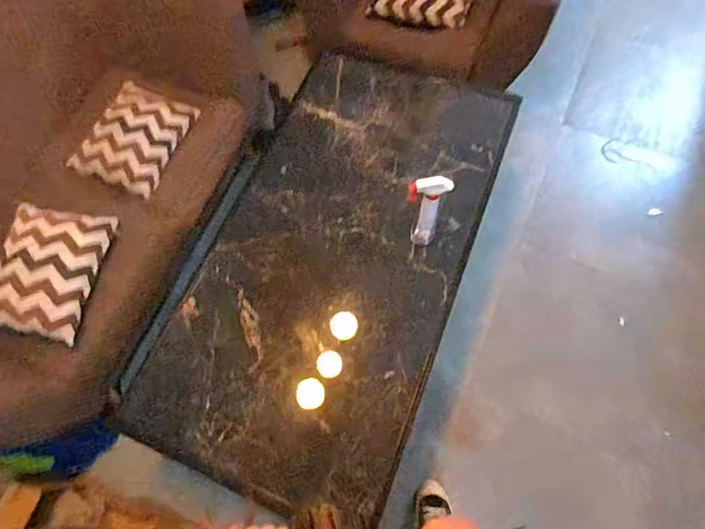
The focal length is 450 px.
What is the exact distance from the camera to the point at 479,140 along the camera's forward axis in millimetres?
1257

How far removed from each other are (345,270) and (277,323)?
0.688 feet

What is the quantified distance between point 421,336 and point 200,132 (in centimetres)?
97.7

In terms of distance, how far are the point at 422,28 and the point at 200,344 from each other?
4.436 feet

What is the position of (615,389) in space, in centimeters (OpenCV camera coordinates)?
(86.3, 41.3, 151.5)

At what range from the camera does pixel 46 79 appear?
128.2 centimetres

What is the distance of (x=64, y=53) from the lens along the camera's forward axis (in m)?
1.30

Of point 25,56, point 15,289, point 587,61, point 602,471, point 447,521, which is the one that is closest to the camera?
point 447,521

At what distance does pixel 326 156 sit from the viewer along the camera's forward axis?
1.24 meters

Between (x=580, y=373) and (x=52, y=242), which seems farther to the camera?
(x=580, y=373)

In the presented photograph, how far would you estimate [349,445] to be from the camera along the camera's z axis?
3.229 feet

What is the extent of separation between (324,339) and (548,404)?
0.97 meters

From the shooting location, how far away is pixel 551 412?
159.4cm

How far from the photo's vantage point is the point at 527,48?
1546mm

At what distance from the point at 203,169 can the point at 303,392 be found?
2.713 feet

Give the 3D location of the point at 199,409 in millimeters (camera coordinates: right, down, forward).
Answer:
(-347, 329, 1002)

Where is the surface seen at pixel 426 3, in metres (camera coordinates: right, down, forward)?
(0.255, -0.907, 1.593)

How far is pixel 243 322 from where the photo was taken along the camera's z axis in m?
1.07

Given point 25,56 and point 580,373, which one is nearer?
point 25,56

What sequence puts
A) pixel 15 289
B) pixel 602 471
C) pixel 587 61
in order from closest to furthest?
pixel 15 289
pixel 602 471
pixel 587 61

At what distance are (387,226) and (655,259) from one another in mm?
1249

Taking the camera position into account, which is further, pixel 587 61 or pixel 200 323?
pixel 587 61

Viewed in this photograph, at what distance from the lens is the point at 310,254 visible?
111.9 centimetres
